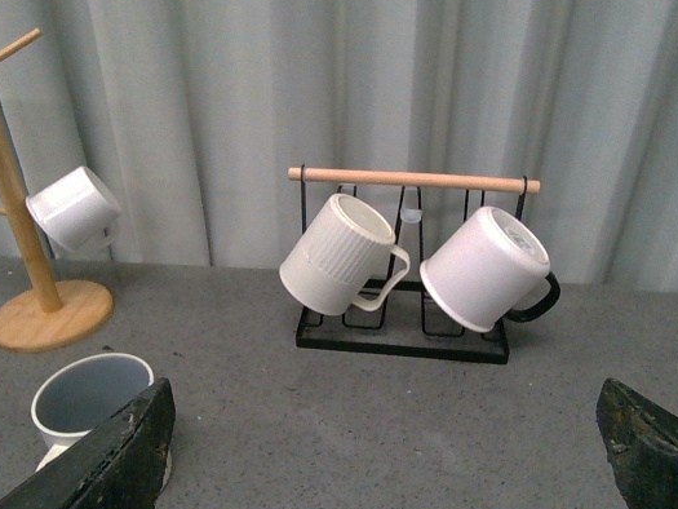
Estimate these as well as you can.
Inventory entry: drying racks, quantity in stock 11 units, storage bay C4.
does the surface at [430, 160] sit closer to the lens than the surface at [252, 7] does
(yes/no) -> no
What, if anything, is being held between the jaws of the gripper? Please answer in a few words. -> Nothing is held
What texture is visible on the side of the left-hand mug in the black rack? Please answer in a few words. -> Fine parallel ridges
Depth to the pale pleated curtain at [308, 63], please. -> around 57.4 cm
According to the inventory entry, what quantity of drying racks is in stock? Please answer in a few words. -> 11 units
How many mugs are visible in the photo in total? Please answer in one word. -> Four
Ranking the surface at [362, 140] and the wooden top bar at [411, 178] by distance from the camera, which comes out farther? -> the surface at [362, 140]
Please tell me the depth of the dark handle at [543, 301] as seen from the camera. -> around 50.7 cm
